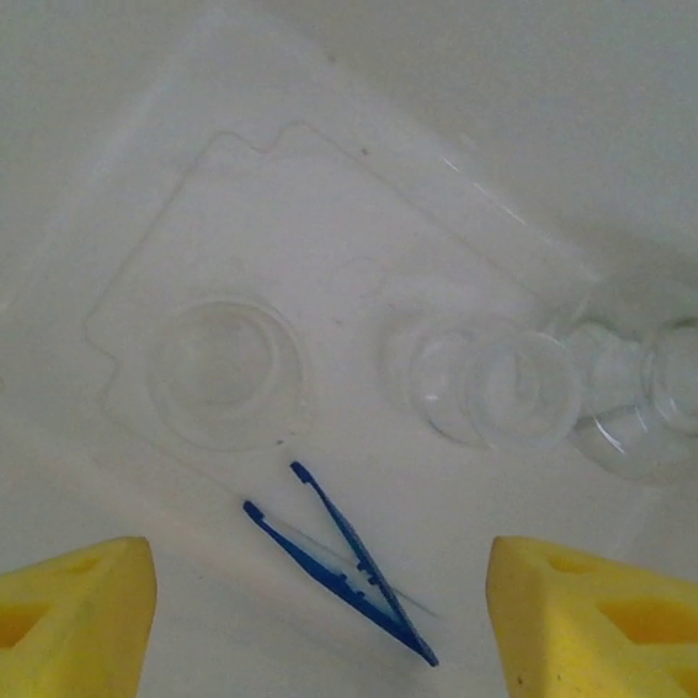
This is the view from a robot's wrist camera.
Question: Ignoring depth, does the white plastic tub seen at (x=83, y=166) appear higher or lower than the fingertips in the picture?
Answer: In the picture, the white plastic tub seen at (x=83, y=166) appears higher than the fingertips.

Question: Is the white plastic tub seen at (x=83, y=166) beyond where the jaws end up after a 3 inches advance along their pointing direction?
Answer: Yes

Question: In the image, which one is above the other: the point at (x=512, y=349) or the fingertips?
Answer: The point at (x=512, y=349) appears above the fingertips in the image.

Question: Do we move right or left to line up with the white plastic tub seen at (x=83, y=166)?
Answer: Confirmed: left.

